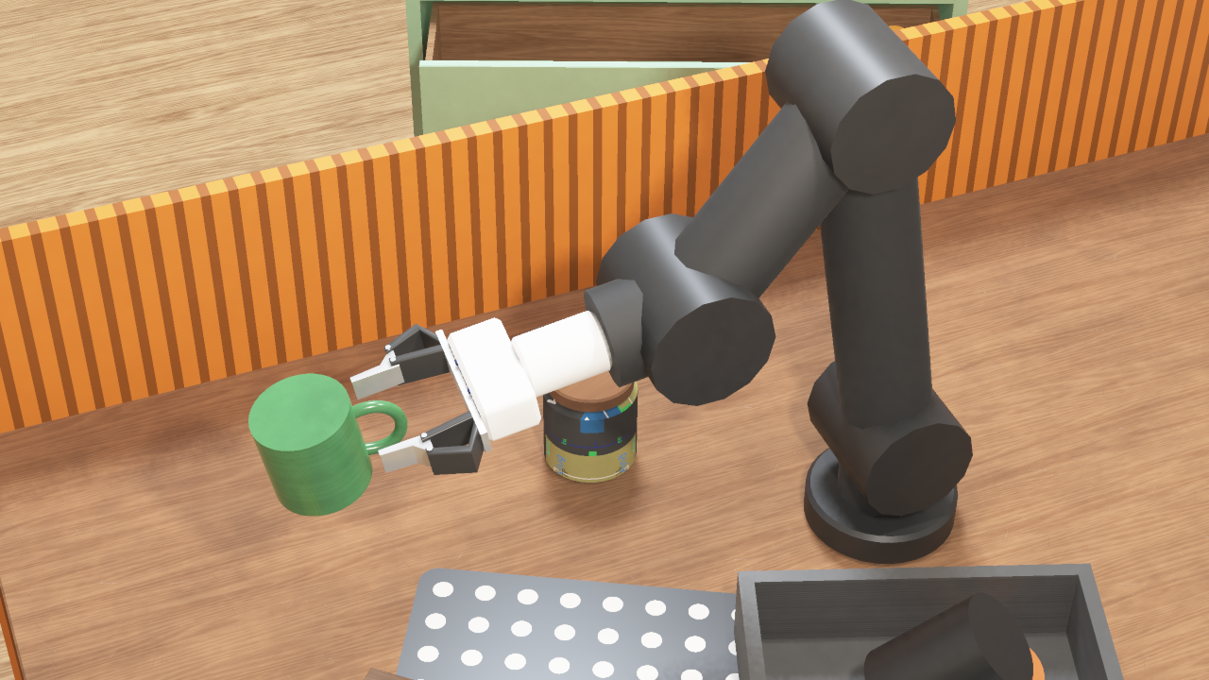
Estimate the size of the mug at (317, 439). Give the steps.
Physical size ≈ 10.7 cm
Edge pixels: (258, 396), (370, 478)
Size in pixels = √((370 - 258)² + (478 - 396)²) = 139 px
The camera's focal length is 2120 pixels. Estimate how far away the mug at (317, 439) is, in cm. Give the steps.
Depth = focal length · physical size / size in pixels = 2120 · 10.7 / 139 = 163.2 cm
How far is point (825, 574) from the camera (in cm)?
179.1
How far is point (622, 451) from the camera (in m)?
1.965
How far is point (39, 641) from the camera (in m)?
1.829
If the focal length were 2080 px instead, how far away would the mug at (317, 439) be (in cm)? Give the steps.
Depth = focal length · physical size / size in pixels = 2080 · 10.7 / 139 = 160.1 cm
